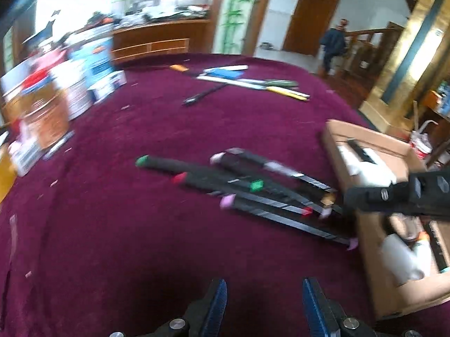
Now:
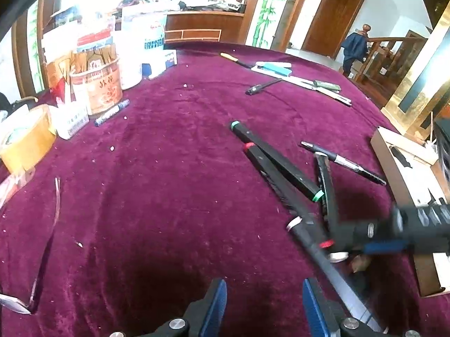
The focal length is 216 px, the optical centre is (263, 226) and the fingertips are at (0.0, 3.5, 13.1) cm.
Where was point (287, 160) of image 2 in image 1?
[208, 171]
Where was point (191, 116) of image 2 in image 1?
[120, 141]
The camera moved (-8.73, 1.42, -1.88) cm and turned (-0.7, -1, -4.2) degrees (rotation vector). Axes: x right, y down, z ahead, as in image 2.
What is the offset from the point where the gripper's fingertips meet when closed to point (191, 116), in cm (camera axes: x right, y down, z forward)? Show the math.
Same point in image 1: (120, 141)
Lens distortion: too large to triangulate
Estimated depth ≈ 26.0 cm
Right of the camera ≈ -10.1 cm
Down from the camera ≈ -15.5 cm
From the fingertips = (right, down, depth) - fingertips = (-10.1, -15.5, 26.0) - (0.0, 3.5, 13.1) = (-10.1, -19.0, 12.9) cm
If I closed now, would that point be between the fingertips? no
